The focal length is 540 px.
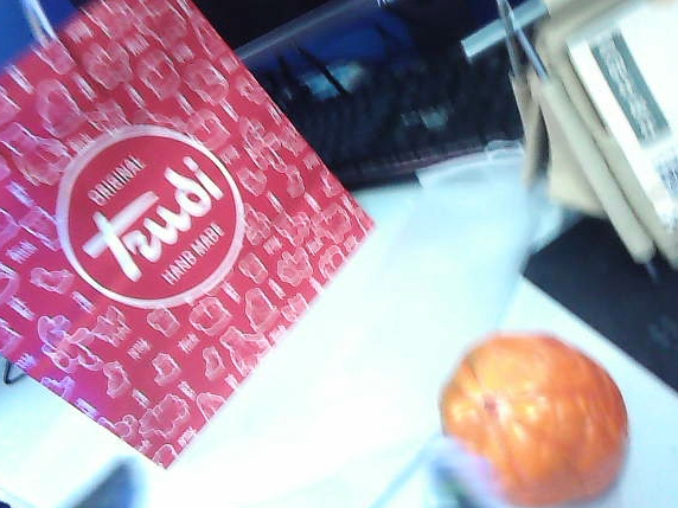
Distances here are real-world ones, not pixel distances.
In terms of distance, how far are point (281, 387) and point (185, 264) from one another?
11.3 cm

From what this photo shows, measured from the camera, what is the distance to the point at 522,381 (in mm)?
223

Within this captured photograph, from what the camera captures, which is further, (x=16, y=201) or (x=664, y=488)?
(x=16, y=201)

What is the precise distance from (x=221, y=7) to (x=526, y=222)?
345 mm

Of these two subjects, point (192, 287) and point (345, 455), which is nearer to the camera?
point (345, 455)

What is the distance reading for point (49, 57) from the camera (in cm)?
32.3

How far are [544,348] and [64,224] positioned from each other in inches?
11.30

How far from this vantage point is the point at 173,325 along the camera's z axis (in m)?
0.383

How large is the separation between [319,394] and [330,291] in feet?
0.323

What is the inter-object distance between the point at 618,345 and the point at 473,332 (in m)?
0.081

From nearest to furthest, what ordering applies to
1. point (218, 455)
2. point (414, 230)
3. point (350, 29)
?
point (218, 455) → point (414, 230) → point (350, 29)

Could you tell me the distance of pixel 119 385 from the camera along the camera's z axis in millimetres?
364

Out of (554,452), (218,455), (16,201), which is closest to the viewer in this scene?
(554,452)

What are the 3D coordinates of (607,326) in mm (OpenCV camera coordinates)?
(145, 39, 296)

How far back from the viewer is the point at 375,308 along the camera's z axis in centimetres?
39.8

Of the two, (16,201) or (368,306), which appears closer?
(16,201)

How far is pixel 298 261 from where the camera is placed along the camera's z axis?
43.4cm

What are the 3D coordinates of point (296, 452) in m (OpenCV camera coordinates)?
(-0.027, 0.126, 0.342)

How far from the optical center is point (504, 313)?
338 mm

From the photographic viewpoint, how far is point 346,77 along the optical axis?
2.111ft

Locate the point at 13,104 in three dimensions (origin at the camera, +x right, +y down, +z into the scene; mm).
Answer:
(-191, -87, 314)

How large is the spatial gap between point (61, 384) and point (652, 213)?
36.4 centimetres

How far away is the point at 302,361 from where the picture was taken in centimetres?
39.8
